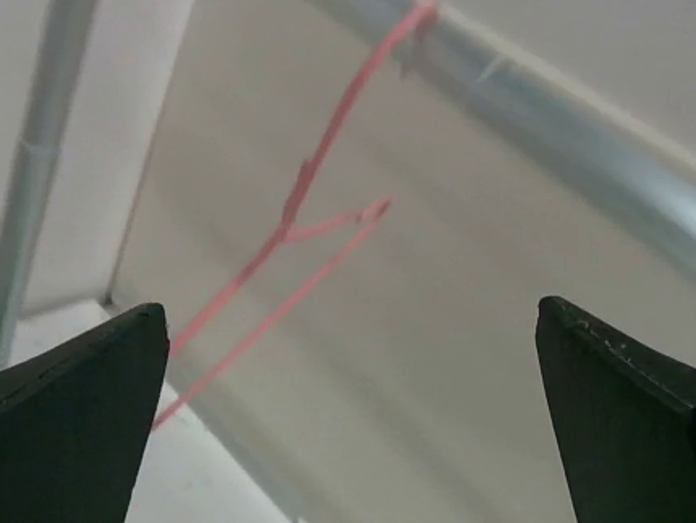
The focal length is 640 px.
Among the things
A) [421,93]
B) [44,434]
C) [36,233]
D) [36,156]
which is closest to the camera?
[44,434]

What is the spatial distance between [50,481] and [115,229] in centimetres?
78.1

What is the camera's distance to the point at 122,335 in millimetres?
125

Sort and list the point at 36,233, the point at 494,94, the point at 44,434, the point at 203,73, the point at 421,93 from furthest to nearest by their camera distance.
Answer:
1. the point at 203,73
2. the point at 421,93
3. the point at 36,233
4. the point at 494,94
5. the point at 44,434

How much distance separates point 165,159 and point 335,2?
60.3 centimetres

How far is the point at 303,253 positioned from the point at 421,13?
1.619 ft

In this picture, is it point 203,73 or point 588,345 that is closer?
point 588,345

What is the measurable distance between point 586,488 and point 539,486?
19.76 inches

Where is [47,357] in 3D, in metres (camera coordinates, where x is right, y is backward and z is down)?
(-0.051, -0.110, 0.016)

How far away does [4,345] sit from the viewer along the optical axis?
1.461 ft

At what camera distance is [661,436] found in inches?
3.36

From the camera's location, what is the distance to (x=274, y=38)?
2.088 feet

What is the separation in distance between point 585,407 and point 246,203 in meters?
0.621

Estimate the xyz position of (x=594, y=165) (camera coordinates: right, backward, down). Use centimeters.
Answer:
(6.6, -16.8, -2.6)

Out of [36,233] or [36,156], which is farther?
[36,233]

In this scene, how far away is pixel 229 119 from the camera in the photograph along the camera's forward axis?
69.8 cm

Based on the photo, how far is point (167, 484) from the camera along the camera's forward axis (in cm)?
70.7

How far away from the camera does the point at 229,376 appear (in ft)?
2.606

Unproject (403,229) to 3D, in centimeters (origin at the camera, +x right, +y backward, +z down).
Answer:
(5.2, -59.9, -3.1)

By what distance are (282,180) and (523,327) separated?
289 mm

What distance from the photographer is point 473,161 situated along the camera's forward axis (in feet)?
1.784

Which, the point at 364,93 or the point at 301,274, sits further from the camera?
the point at 301,274

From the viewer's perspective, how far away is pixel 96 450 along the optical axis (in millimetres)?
115
